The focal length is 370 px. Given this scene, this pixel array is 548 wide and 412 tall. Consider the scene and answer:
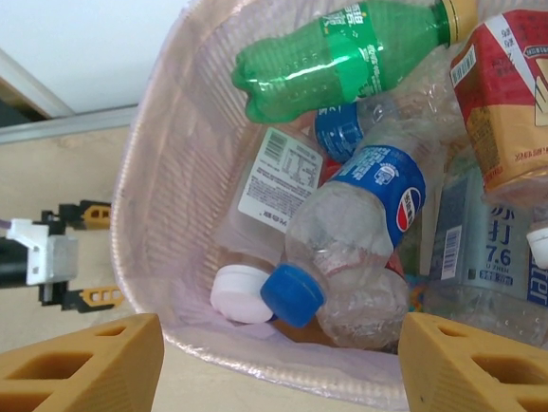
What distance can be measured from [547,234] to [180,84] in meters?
0.217

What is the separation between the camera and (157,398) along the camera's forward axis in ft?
1.458

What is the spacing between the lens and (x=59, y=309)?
21.06 inches

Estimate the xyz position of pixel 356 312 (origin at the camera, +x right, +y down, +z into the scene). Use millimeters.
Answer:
(48, 61, 216)

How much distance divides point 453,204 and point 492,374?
18.8 cm

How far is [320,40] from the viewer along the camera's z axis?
0.234 metres

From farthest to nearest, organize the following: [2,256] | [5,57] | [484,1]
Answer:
[5,57] → [2,256] → [484,1]

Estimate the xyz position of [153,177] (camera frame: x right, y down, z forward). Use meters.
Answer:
(-0.068, -0.016, 0.211)

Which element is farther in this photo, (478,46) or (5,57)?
(5,57)

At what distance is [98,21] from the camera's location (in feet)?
1.903

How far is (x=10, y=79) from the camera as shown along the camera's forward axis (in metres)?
0.718

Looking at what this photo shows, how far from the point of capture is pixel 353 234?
200mm

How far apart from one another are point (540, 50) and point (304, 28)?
0.136 m

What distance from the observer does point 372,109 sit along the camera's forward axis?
0.274 metres

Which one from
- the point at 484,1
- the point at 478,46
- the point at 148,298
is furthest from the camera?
the point at 484,1

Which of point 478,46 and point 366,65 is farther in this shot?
point 366,65

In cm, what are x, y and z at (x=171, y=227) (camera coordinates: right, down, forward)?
(-6.1, 1.3, 22.2)

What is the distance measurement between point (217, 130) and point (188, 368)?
1.022 ft

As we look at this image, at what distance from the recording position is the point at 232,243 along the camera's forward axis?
25.1 cm

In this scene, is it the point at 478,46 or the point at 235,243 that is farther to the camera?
the point at 235,243

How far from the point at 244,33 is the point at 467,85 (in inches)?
6.16

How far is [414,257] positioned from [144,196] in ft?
0.640

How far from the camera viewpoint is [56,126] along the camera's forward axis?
71.4 cm
